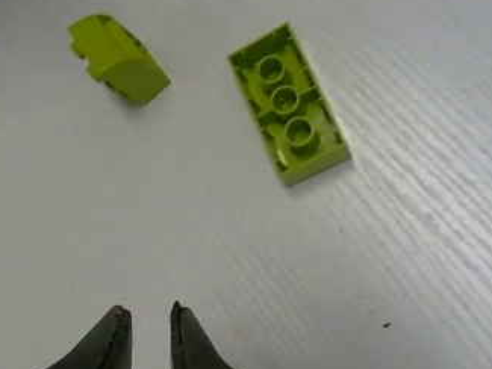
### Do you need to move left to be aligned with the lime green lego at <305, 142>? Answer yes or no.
no

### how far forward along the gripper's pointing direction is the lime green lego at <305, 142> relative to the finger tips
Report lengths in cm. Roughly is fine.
12

